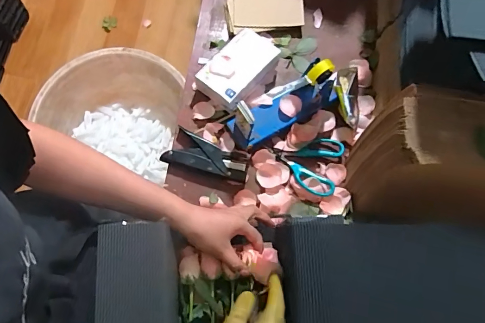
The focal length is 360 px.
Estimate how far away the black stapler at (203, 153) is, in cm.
64.8
